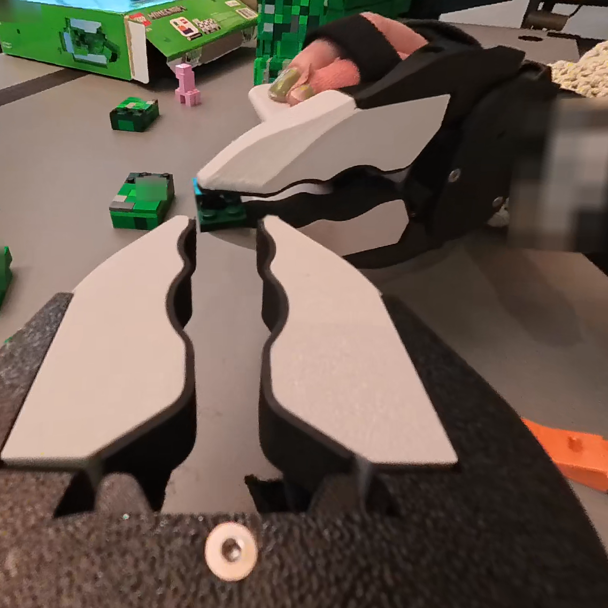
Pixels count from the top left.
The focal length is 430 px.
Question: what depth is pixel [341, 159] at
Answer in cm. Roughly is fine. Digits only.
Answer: 15

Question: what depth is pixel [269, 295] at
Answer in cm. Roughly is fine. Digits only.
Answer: 10

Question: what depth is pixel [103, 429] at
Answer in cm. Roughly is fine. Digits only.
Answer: 6

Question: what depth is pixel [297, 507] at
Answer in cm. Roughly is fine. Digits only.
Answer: 17

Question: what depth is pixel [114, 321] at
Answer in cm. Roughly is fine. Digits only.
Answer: 8

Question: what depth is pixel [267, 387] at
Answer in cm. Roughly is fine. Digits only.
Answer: 8

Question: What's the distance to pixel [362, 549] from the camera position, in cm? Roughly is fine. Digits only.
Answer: 6

